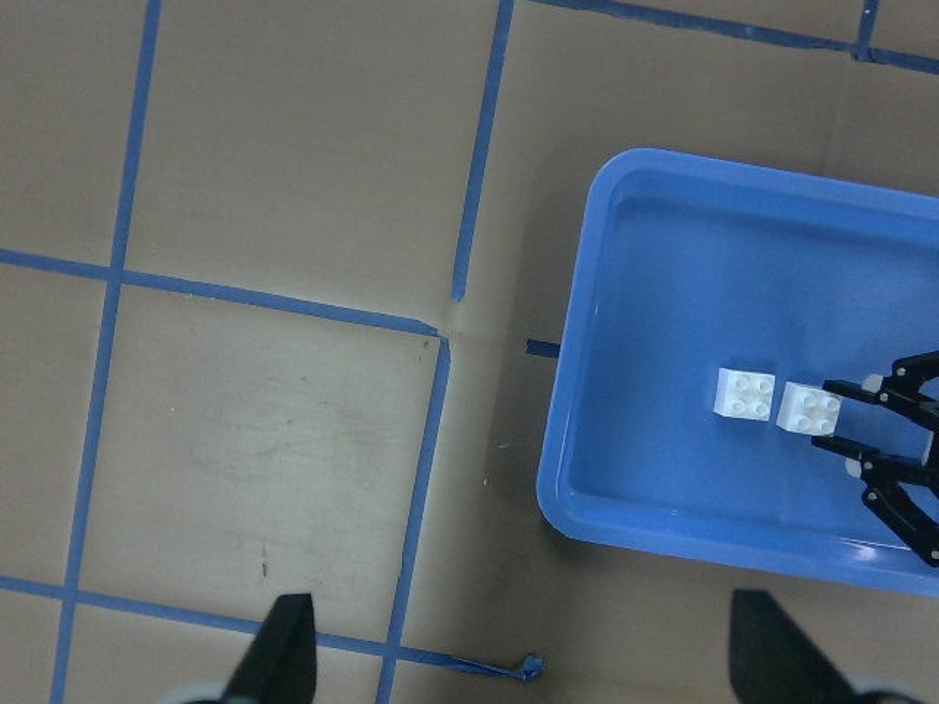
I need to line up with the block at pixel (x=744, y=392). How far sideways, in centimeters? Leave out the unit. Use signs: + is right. 17.0
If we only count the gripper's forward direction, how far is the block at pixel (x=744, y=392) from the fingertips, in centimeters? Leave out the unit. 30.8
